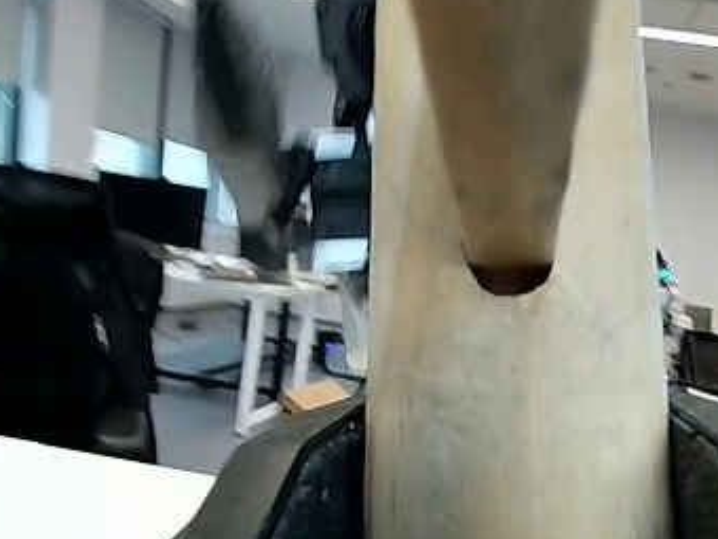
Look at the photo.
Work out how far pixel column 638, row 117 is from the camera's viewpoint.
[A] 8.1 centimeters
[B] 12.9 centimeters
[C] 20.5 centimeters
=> A
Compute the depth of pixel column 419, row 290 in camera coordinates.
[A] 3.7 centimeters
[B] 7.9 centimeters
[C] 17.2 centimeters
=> B
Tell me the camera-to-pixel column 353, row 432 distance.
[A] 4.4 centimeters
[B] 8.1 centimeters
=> B
